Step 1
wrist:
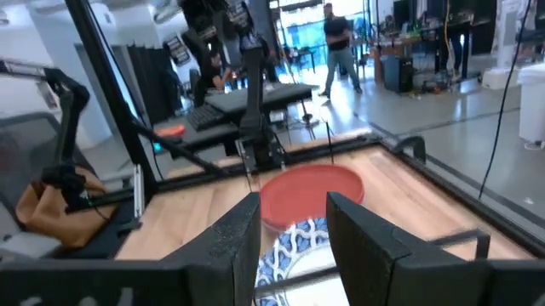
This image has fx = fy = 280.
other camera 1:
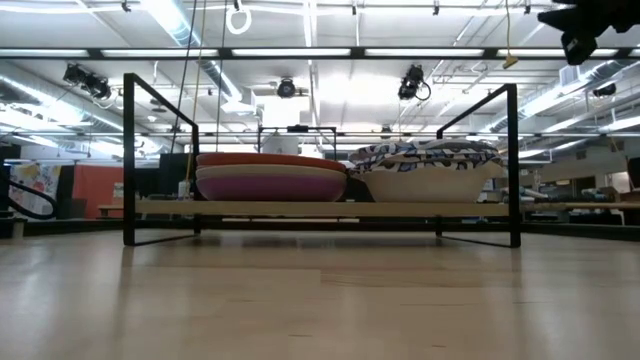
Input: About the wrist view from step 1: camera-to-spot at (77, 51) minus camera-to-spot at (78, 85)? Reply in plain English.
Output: The spot at (77, 51) is more remote from the camera than the spot at (78, 85) by 4.182 m.
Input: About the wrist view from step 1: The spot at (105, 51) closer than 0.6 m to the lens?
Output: No.
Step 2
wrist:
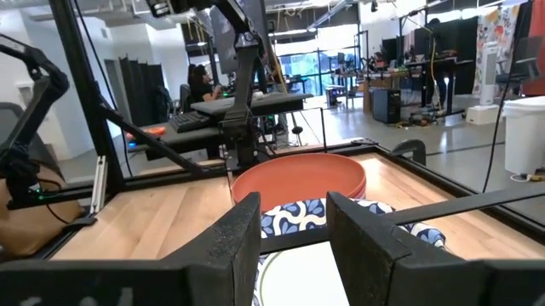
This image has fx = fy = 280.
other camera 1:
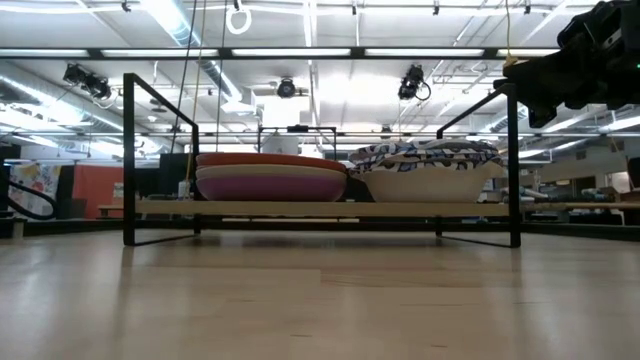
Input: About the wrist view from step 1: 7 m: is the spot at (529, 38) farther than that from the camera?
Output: No.
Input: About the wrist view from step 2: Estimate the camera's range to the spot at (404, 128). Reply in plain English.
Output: The range from the camera to the spot at (404, 128) is 4.367 m.
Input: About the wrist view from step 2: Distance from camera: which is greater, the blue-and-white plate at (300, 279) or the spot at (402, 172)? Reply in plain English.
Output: Between the blue-and-white plate at (300, 279) and the spot at (402, 172), the object deeper in the scene is the spot at (402, 172).
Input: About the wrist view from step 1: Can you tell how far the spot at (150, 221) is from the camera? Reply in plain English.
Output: Measured from the camera, the spot at (150, 221) is 0.715 m away.
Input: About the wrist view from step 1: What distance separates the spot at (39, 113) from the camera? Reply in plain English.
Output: The spot at (39, 113) appears at a camera distance of 1.333 m.
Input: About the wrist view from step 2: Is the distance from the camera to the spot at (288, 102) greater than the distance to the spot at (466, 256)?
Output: Yes.
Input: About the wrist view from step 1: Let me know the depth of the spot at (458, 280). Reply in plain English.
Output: The z-distance from the camera to the spot at (458, 280) is 0.042 m.
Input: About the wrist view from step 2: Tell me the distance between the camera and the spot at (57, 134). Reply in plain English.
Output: The depth at the spot at (57, 134) is 4.703 m.
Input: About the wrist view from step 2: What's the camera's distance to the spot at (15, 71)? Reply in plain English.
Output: Measured from the camera, the spot at (15, 71) is 4.597 m away.
